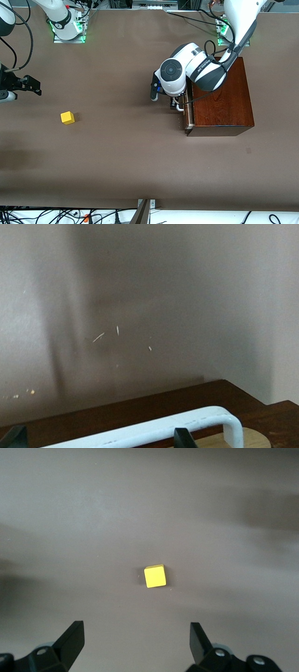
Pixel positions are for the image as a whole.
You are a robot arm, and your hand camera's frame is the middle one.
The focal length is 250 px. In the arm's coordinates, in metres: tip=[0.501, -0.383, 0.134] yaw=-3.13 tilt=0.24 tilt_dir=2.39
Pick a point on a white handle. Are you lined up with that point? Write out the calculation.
White handle: at (167, 434)
Where the gripper would land: (86, 362)
Error right in the picture ≈ 0.047 m
Error up in the picture ≈ -0.009 m
Picture right, in the arm's axes = (cos(yaw), sin(yaw)) = (cos(-3.13), sin(-3.13)) = (-1.000, -0.012)
Picture up, in the arm's axes = (-sin(yaw), cos(yaw)) = (0.012, -1.000)
Move = error right · picture right + error up · picture up = 0.047 · (-1.000, -0.012) + (-0.009) · (0.012, -1.000) = (-0.047, 0.008) m
New position = tip + move = (0.501, -0.383) + (-0.047, 0.008) = (0.454, -0.375) m
Length of the move = √((-0.047)² + 0.008²) = 0.048 m
Lined up (within 0.02 m)? 0.048 ≥ 0.02, so no
